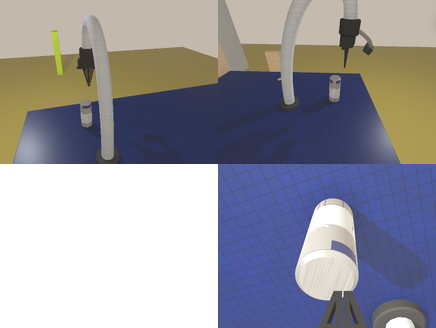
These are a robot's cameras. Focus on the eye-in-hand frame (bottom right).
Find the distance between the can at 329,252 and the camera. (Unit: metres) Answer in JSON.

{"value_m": 0.17}

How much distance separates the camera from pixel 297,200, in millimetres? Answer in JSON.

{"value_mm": 286}

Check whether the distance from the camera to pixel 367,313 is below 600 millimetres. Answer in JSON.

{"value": true}

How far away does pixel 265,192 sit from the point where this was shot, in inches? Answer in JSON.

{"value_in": 11}

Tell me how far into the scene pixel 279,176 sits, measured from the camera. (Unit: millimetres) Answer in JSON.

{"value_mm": 272}

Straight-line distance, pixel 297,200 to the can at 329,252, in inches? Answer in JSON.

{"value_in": 6}

